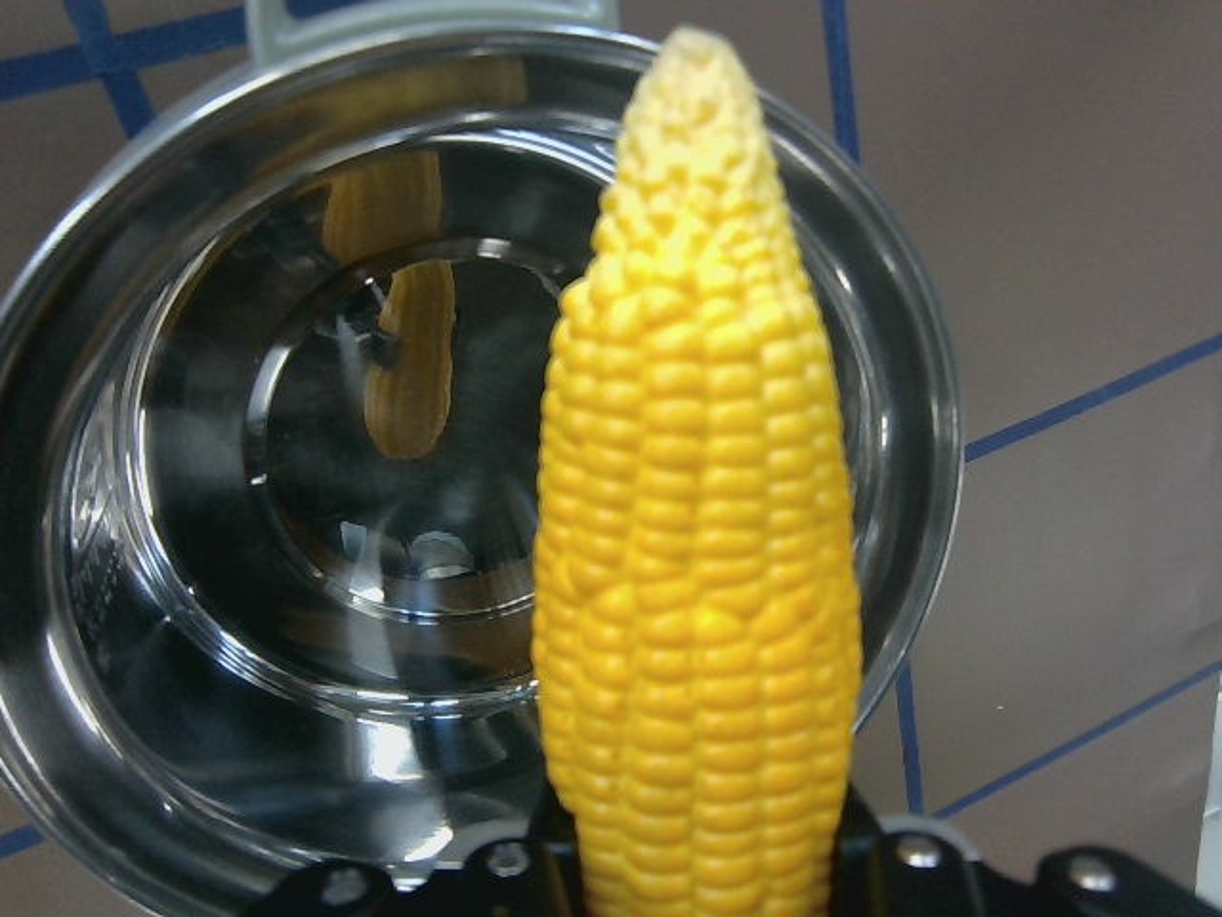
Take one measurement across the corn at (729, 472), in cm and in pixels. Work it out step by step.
Real span ≈ 3.7 cm
Opposite edges: (541, 472), (846, 472)
Apparent span = 846 - 541 = 305 px
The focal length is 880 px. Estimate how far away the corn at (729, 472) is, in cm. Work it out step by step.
Distance = focal length × real span / apparent span = 880 × 3.7 / 305 = 10.7 cm
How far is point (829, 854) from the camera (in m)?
0.120
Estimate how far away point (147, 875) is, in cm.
20.6
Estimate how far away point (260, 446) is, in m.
0.288
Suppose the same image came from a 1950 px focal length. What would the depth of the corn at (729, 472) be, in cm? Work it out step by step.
Distance = focal length × real span / apparent span = 1950 × 3.7 / 305 = 23.7 cm
